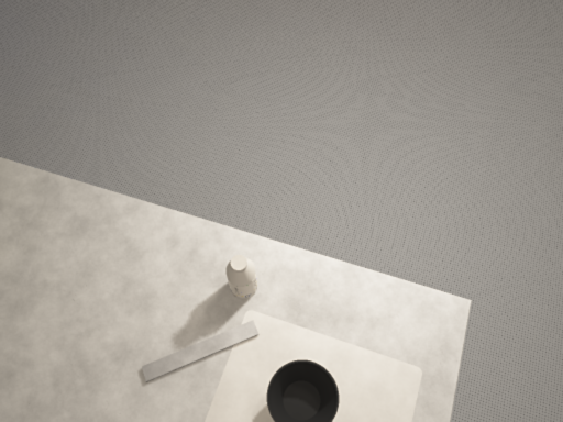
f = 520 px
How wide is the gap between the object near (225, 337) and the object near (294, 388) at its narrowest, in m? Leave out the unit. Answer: 0.100
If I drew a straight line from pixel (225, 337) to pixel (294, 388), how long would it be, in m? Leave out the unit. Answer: 0.163
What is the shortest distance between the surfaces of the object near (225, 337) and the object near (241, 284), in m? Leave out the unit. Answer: 0.047
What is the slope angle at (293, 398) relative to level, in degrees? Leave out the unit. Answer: 0
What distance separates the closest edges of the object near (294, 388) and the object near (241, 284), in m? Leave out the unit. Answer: 0.159
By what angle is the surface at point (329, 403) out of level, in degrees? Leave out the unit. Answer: 66
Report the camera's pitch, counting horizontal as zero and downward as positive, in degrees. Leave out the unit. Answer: 65
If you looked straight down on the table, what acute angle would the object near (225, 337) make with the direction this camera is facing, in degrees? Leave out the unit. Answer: 67
